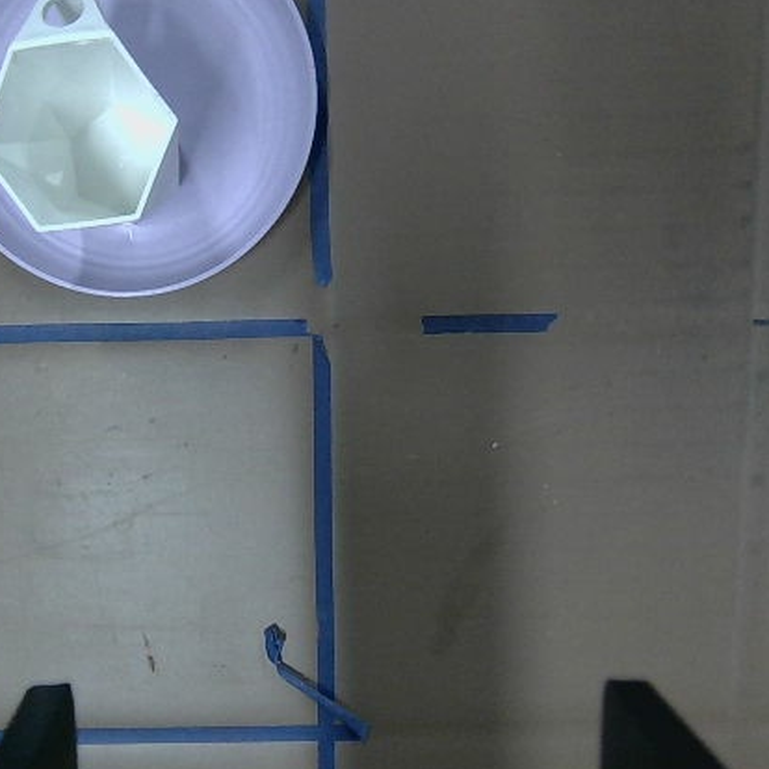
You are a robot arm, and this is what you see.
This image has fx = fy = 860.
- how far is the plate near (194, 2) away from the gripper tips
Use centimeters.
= 39.8
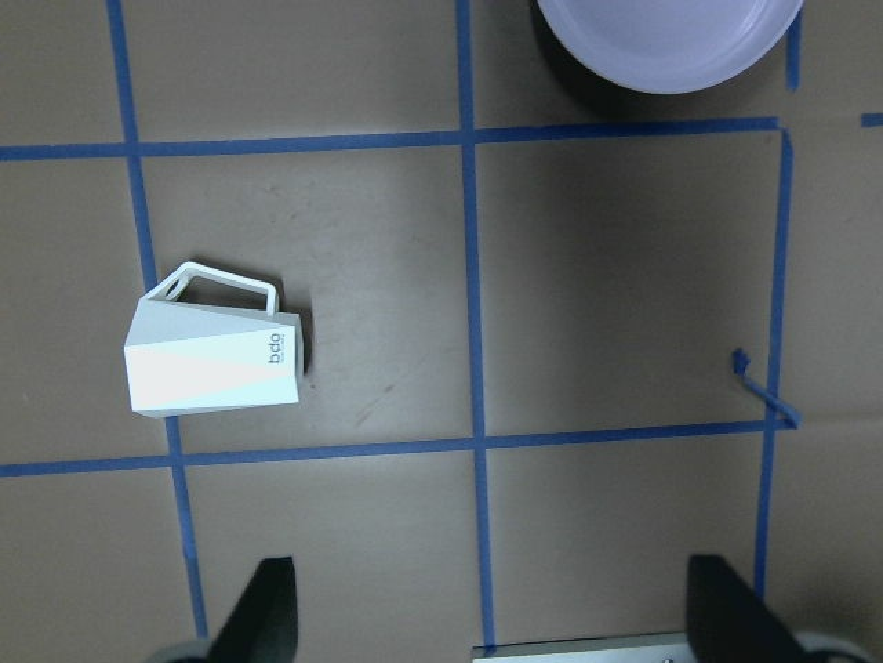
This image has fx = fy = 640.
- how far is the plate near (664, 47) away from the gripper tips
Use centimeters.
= 42.3
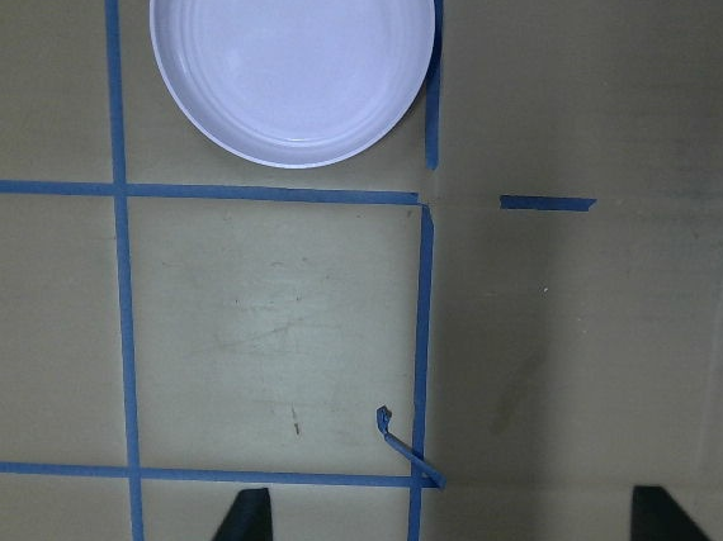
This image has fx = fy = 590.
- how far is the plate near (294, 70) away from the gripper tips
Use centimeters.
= 36.7
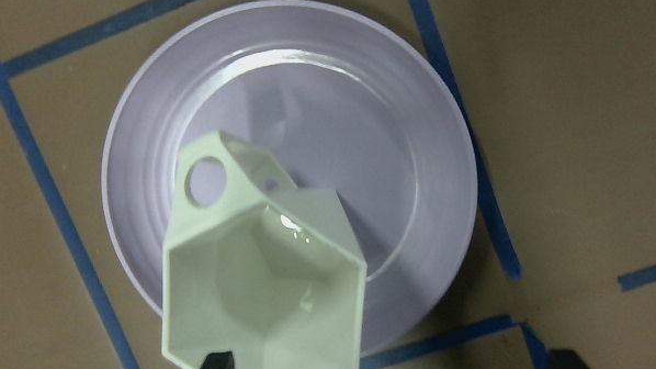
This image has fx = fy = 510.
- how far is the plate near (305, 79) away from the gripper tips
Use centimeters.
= 16.9
